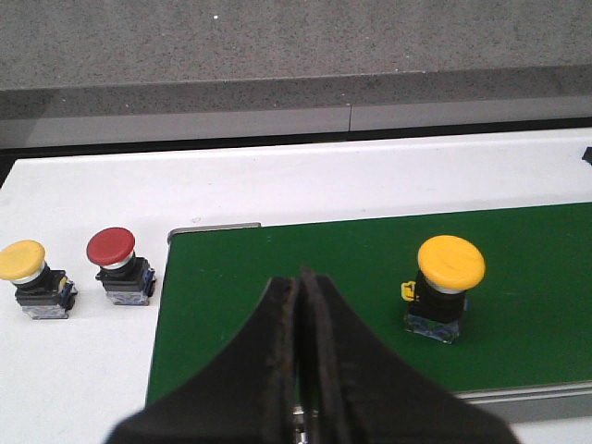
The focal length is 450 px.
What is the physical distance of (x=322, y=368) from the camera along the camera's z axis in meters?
0.076

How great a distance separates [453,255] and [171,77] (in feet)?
1.194

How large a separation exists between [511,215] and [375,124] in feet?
0.727

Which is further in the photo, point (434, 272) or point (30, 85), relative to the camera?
point (30, 85)

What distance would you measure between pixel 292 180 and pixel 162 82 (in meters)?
0.178

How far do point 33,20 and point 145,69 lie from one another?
0.726 feet

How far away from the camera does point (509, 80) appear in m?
0.506

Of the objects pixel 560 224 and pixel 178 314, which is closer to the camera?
pixel 178 314

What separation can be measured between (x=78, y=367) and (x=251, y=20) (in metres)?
0.444

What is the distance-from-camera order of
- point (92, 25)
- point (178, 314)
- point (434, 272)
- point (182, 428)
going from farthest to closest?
point (92, 25)
point (178, 314)
point (434, 272)
point (182, 428)

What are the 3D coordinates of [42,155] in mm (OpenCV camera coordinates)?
(-317, -57, 569)

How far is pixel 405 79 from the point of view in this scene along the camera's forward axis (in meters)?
0.499

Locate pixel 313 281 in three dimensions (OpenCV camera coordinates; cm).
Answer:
(0.4, 1.9, 10.8)

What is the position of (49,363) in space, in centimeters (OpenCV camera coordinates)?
(-20.6, 13.5, 38.1)

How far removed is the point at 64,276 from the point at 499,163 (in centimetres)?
47.1

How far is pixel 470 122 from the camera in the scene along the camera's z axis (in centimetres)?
56.7

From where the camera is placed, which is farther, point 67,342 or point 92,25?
point 92,25

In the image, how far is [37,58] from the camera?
1.759 feet

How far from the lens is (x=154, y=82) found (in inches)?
19.48

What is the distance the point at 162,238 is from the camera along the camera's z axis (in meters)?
0.472

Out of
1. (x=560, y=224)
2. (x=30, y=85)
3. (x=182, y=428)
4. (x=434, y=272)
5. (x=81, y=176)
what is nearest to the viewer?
(x=182, y=428)

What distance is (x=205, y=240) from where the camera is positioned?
37.9 centimetres

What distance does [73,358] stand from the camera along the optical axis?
38.3 cm
